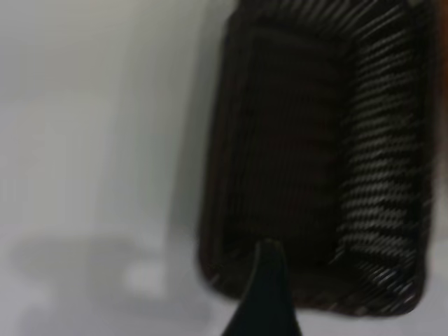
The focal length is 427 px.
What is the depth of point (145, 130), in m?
0.407
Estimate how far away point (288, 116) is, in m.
0.436
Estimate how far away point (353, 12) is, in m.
0.445
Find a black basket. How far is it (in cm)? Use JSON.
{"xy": [316, 154], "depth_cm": 43.8}
